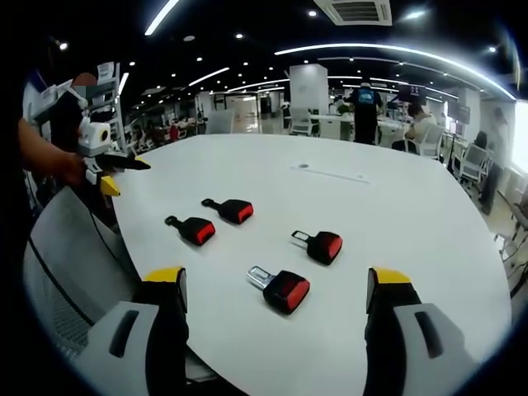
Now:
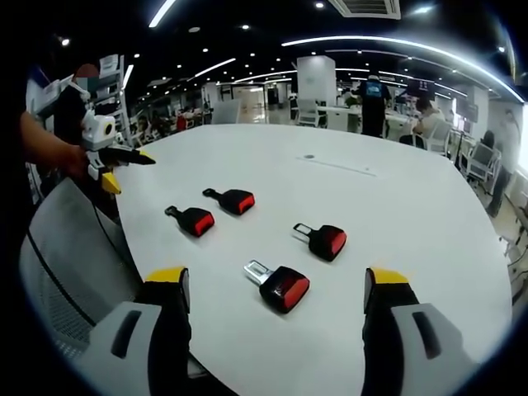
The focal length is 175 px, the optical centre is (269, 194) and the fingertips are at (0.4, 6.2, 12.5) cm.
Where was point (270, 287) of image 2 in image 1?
[273, 290]
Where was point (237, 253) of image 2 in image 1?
[238, 260]
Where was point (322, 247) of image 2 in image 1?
[319, 252]
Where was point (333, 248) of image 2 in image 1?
[330, 253]
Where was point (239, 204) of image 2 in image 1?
[238, 213]
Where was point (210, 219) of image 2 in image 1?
[211, 228]
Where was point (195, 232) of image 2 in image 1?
[196, 241]
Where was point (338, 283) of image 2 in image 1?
[337, 285]
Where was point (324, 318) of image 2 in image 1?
[325, 317]
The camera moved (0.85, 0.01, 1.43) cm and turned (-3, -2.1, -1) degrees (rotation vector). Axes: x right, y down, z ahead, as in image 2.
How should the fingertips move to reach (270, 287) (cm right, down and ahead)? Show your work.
In image 1: (273, 290)
Lens distortion: too large to triangulate
Depth ≈ 18.5 cm
Right of the camera ≈ 0.2 cm
Down from the camera ≈ 11.0 cm
From the fingertips = (right, down, depth) − fingertips = (0.2, 11.0, 18.5) − (0.4, 6.2, 12.5) = (-0.2, 4.8, 6.0) cm
Would the fingertips close on that exact spot? no
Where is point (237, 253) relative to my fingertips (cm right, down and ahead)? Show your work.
In image 1: (238, 260)
Lens distortion: small
Corrected for the turn = (238, 260) rotated by (3, 2.1, 1) degrees = (244, 249)
Disparity in x = 244 − 237 = 7 px, too small to triangulate
Depth ≈ 26.6 cm
Right of the camera ≈ -5.1 cm
Down from the camera ≈ 9.6 cm
From the fingertips = (right, down, depth) − fingertips = (-5.1, 9.6, 26.6) − (0.4, 6.2, 12.5) = (-5.5, 3.4, 14.1) cm
Would the fingertips close on that exact spot? no
